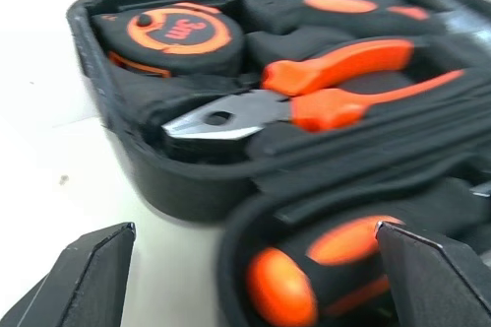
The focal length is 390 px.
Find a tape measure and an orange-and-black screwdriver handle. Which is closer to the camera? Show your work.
Tape measure: at (182, 37), depth ≈ 16.6 cm
Orange-and-black screwdriver handle: at (322, 272), depth ≈ 10.0 cm
Comparison: 10.0 < 16.6
Closer to the camera: orange-and-black screwdriver handle
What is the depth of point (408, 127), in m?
0.135
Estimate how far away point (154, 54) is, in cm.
15.7
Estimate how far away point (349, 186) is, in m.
0.119
